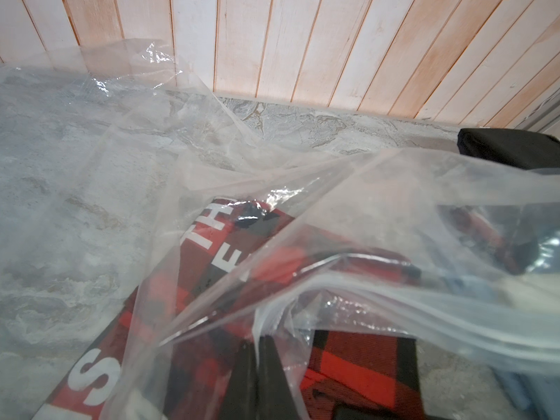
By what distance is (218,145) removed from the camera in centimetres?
32.0

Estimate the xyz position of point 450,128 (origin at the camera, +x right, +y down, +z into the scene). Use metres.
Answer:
(0.334, -0.151, 0.502)

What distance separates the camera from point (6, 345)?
15.8cm

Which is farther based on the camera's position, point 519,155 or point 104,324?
point 519,155

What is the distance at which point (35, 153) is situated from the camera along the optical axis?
246 millimetres

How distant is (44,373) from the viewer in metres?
0.16

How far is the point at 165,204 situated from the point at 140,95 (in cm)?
19.5

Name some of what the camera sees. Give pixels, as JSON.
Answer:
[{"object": "vacuum bag", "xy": [399, 174]}]

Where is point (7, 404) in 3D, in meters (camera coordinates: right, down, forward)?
(-0.191, 0.127, 0.144)

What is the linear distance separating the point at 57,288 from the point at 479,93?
0.73 metres

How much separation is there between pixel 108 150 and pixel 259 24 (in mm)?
272

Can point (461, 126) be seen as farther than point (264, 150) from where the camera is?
Yes

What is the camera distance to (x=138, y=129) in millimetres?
301

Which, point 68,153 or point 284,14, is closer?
point 68,153

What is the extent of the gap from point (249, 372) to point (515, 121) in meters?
0.78

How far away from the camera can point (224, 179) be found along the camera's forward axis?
29.1 centimetres

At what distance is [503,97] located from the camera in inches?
21.05

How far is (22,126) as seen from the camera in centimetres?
26.0
